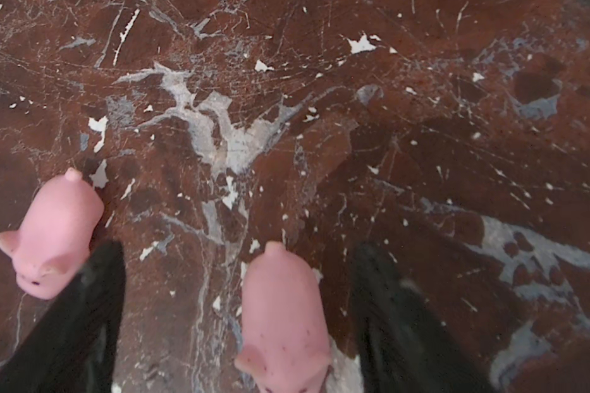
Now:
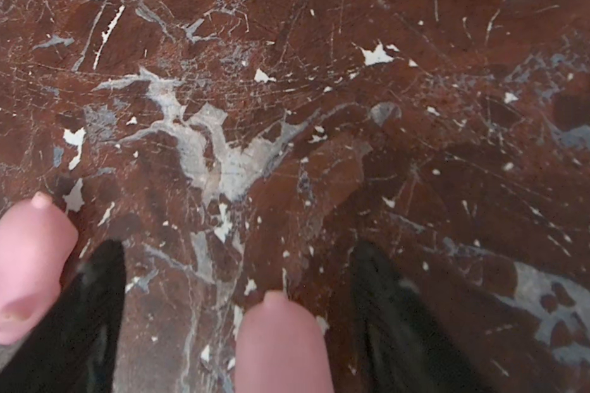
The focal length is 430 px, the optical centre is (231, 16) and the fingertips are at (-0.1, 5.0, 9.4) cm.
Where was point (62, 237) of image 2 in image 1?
[91, 206]
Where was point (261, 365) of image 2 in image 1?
[264, 309]
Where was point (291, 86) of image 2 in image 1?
[287, 73]
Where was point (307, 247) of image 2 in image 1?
[302, 211]
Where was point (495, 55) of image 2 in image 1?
[464, 41]
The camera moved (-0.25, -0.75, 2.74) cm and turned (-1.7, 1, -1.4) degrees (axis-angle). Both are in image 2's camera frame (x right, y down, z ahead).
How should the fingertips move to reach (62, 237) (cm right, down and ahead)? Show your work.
Same point in image 1: (91, 206)
Lens distortion: small
Without the rotation = (91, 206) rotated by (1.7, -1, 1.4) degrees = (80, 188)
Shift in y = 188 − 237 = -49 px
Pixels from centre = 188 − 16 = 172 px
Depth = (focal length × move down − pixels from centre × move ahead) ÷ shift = (430 × (-0.75) − 172 × 2.74) ÷ (-49) = (-322.5 − 471.28) ÷ (-49) = -793.78 ÷ (-49) = 16.2 cm
Right of the camera ≈ -6.3 cm
Down from the camera ≈ 7.8 cm
Offset = (right, down, depth) − fingertips = (-6.3, 7.8, 16.2) − (-0.1, 5.0, 9.4) = (-6.2, 2.8, 6.8) cm
Between the fingers? no
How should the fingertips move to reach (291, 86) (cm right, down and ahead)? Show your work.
Same point in image 1: (287, 73)
Lens distortion: small
Without the rotation = (287, 73) rotated by (1.7, -1, 1.4) degrees = (278, 61)
Shift in y = 61 − 86 = -25 px
Pixels from centre = 61 − 16 = 45 px
Depth = (focal length × move down − pixels from centre × move ahead) ÷ shift = (430 × (-0.75) − 45 × 2.74) ÷ (-25) = (-322.5 − 123.3) ÷ (-25) = -445.8 ÷ (-25) = 17.8 cm
Right of the camera ≈ 2.5 cm
Down from the camera ≈ 2.7 cm
Offset = (right, down, depth) − fingertips = (2.5, 2.7, 17.8) − (-0.1, 5.0, 9.4) = (2.6, -2.3, 8.4) cm
Between the fingers? no
